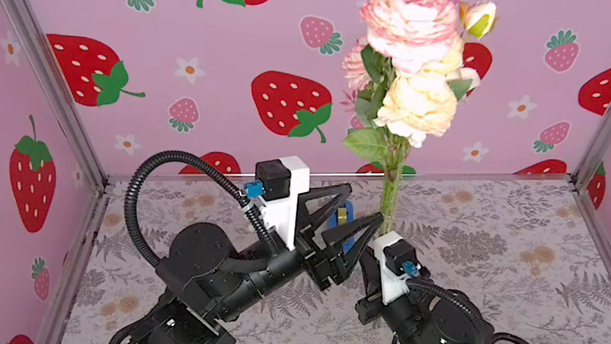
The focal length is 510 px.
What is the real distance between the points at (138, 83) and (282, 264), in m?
0.719
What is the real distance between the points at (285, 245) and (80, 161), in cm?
84.6
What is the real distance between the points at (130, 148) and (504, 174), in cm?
91.8
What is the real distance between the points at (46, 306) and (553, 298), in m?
1.035
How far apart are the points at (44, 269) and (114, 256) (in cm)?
13.4
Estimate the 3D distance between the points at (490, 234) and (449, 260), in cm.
12.6
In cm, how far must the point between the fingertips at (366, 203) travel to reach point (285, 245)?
10.9
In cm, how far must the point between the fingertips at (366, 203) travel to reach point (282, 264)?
12.0
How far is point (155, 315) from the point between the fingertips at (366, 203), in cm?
25.7
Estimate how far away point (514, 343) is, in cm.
62.7
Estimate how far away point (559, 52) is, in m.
1.021
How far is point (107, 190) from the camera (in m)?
1.229
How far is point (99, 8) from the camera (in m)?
0.942
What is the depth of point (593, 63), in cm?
104.2
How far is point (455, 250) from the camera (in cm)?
110.2
